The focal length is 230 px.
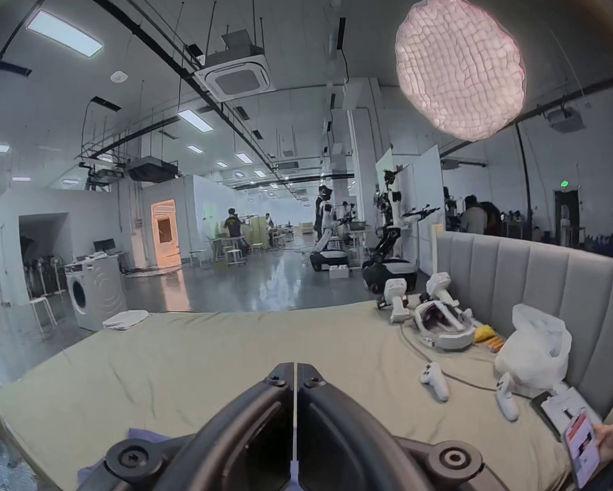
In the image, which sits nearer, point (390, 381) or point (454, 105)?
point (390, 381)

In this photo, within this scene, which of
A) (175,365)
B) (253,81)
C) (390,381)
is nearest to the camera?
(390,381)

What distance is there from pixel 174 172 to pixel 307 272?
18.679 ft

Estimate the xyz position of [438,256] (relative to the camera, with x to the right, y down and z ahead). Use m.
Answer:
(0.712, 0.046, 1.113)

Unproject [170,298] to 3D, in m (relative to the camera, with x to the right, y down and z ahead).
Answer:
(-2.268, 0.848, 3.323)

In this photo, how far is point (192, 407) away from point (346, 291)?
2.69 metres

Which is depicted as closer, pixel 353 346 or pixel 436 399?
pixel 436 399

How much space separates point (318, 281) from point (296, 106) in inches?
239.73

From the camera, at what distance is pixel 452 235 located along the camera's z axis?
0.98 metres

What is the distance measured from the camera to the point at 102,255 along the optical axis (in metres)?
2.02

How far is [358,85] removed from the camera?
3711mm

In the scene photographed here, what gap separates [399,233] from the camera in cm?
274.3

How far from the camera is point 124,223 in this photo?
6.03 meters

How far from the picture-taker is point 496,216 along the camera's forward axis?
3.12 meters

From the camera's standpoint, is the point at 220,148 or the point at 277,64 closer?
the point at 277,64

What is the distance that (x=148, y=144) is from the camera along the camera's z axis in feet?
19.64

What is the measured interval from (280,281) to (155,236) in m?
5.39

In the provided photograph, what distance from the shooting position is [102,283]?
1.94m

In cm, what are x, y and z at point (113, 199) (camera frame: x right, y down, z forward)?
(-648.6, -172.1, 589.1)

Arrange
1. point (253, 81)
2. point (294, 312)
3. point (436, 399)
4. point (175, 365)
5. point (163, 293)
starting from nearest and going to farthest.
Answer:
point (436, 399) < point (175, 365) < point (294, 312) < point (253, 81) < point (163, 293)

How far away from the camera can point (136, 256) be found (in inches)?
242.48

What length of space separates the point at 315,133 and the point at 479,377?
28.342 feet

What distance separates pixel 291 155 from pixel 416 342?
26.756 feet
